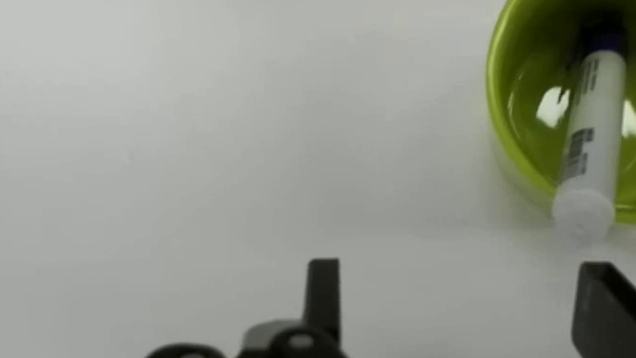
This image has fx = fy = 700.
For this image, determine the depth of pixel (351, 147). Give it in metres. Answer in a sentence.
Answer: Seen from the camera, pixel (351, 147) lies at a depth of 0.307 metres.
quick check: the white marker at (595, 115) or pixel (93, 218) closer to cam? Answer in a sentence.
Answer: Comparing how far the white marker at (595, 115) and pixel (93, 218) are from the camera, the nearer is the white marker at (595, 115).
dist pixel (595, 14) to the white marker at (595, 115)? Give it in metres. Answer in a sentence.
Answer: The Euclidean distance from pixel (595, 14) to the white marker at (595, 115) measures 0.063 metres.
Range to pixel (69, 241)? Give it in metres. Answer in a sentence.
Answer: By my estimate, pixel (69, 241) is 0.338 metres from the camera.
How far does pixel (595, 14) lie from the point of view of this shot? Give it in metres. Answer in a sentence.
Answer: Pixel (595, 14) lies at roughly 0.245 metres from the camera.
